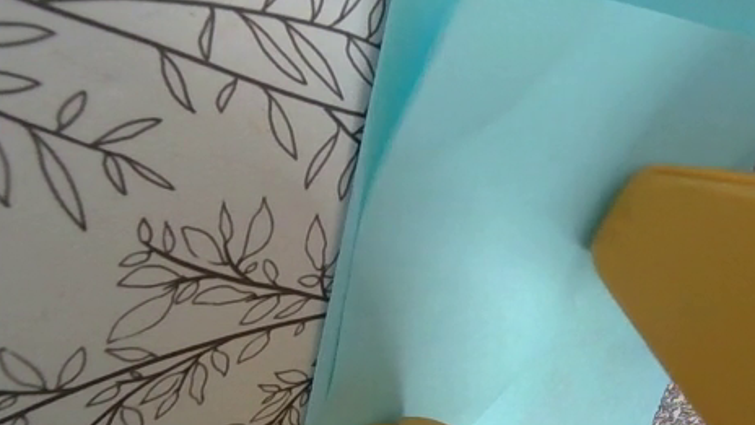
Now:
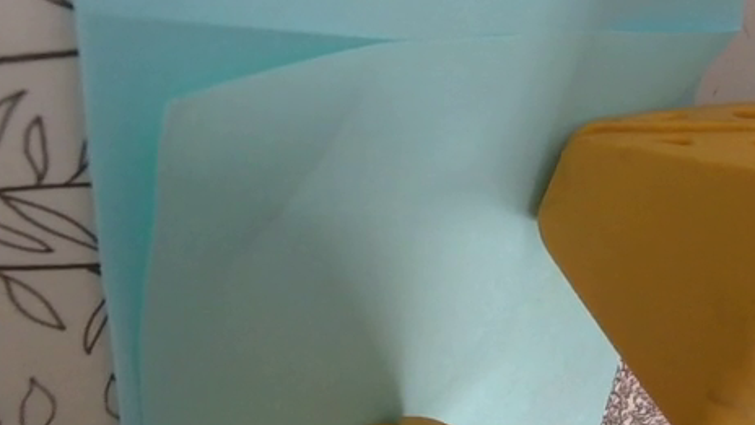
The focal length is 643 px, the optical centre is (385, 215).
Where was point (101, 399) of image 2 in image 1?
[304, 237]
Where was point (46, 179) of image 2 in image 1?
[317, 19]
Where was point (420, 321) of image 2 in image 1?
[540, 241]
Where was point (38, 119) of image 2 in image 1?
out of view
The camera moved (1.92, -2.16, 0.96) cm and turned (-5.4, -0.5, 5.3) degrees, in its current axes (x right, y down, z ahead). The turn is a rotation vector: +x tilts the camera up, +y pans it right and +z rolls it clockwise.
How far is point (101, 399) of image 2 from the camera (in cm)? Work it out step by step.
In image 1: (304, 237)
Lens distortion: small
Corrected for the turn = (304, 237) rotated by (5.4, 0.5, -5.3) degrees = (309, 184)
Parallax in y = 184 − 399 = -215 px
Pixels from centre = 184 − 215 = -31 px
Depth = (focal length × move down − pixels from centre × move ahead) / parallax = (643 × (-2.16) − (-31) × 0.96) / (-215) = (-1388.88 − (-29.76)) / (-215) = -1359.12 / (-215) = 6.3 cm
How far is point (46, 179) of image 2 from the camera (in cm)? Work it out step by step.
In image 1: (317, 19)
Lens distortion: small
Corrected for the turn = (317, 19) rotated by (5.4, 0.5, -5.3) degrees = (299, -42)
Parallax in x = 299 − 46 = 253 px
Pixels from centre = 299 − 385 = -86 px
Depth = (focal length × move right − pixels from centre × move ahead) / parallax = (643 × 1.92 − (-86) × 0.96) / 253 = (1234.56 − (-82.56)) / 253 = 1317.12 / 253 = 5.2 cm
